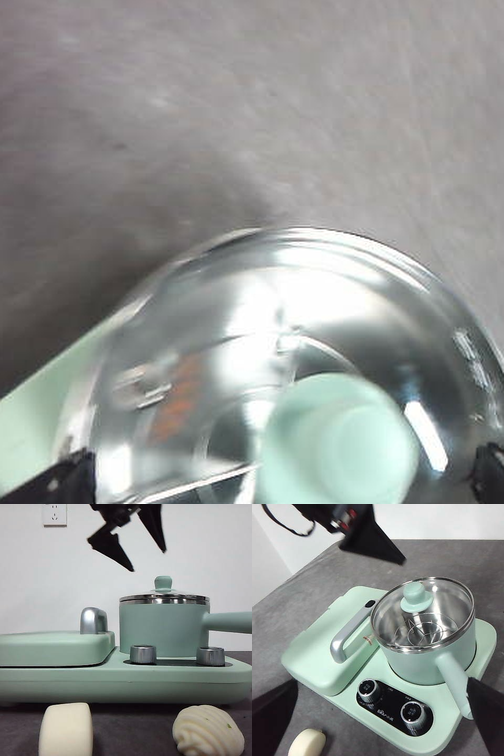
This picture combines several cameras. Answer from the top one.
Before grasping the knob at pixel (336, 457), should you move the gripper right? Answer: Yes.
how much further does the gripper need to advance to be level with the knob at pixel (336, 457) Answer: 1.4 in.
